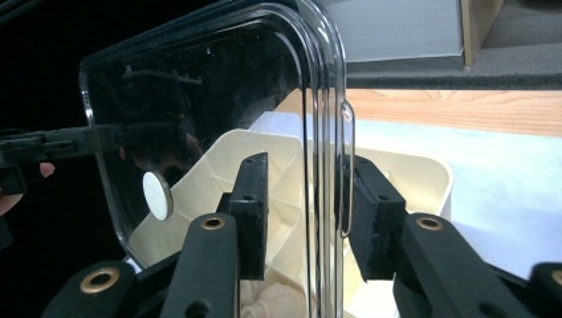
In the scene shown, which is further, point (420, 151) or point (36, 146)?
point (420, 151)

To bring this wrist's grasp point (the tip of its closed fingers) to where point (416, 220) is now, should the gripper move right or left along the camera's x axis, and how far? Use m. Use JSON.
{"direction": "right", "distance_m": 0.025}

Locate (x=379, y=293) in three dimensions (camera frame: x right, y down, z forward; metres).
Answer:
(0.083, 0.113, 0.240)

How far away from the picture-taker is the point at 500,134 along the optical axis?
0.297 metres

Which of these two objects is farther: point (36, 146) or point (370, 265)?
point (36, 146)

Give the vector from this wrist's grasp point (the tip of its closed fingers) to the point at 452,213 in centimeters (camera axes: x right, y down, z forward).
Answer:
(14.9, 4.4, 15.0)

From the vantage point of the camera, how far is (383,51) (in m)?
1.442

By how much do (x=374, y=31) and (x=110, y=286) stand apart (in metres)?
1.556

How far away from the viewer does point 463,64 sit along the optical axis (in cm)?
128.2

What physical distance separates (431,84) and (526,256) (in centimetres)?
127.7

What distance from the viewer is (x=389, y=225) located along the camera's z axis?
0.076 metres

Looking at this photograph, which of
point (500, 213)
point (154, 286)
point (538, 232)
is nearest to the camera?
point (154, 286)

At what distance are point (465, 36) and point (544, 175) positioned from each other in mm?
1206

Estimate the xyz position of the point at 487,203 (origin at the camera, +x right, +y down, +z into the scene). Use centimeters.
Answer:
(18.5, 4.0, 25.6)

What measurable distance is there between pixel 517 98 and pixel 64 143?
0.488m

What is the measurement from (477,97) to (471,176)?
14.7cm

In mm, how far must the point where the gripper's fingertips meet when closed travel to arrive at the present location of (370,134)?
302

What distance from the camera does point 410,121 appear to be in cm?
39.1

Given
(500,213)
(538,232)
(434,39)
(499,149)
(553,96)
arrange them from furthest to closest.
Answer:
(434,39) → (553,96) → (499,149) → (500,213) → (538,232)

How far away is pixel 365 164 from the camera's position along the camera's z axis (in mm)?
93

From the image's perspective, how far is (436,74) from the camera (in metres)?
1.333

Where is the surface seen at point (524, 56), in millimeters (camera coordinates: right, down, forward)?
(994, -418, 1164)

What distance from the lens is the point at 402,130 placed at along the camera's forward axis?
0.368m

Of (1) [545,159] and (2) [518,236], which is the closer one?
(2) [518,236]

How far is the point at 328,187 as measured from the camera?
0.284 ft

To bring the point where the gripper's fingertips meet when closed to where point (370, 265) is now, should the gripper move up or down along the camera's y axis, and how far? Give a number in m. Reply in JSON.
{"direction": "down", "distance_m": 0.023}
